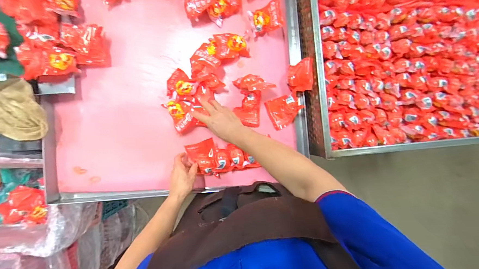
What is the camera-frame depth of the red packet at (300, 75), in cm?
63.7
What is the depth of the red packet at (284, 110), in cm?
66.5
